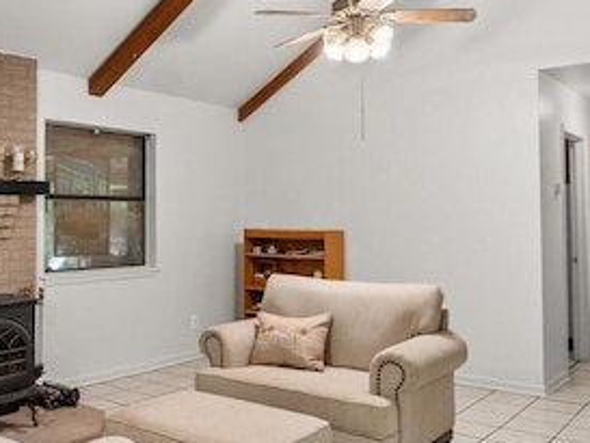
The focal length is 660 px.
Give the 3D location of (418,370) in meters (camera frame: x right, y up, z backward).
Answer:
(0.59, -0.74, -3.44)

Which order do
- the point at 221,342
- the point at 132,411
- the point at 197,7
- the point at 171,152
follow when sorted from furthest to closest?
the point at 171,152, the point at 197,7, the point at 221,342, the point at 132,411

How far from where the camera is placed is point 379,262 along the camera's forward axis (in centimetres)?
627

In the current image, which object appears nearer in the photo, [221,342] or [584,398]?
[221,342]

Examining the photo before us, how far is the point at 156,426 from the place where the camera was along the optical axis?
288 cm

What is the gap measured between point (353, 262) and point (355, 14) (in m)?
3.19

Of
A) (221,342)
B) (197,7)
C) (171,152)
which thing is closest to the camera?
(221,342)

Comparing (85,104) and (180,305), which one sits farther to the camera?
(180,305)

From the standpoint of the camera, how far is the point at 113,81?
5.35 m

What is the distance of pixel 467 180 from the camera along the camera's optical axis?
19.0ft

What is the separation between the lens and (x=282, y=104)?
6903 millimetres

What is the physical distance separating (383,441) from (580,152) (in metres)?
4.55

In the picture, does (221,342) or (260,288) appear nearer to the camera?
(221,342)

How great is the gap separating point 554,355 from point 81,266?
4.00 m

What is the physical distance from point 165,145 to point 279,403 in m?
3.33

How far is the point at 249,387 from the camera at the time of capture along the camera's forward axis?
3677 millimetres

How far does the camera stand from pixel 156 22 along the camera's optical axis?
4.97m

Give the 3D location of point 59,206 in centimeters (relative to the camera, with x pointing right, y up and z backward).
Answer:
(-202, 13, -537)

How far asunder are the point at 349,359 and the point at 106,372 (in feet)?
8.10

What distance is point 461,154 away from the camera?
19.1 feet

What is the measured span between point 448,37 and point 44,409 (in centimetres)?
441

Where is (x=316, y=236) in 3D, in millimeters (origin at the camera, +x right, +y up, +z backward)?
(168, -142, -6436)

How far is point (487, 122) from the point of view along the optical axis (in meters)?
5.70
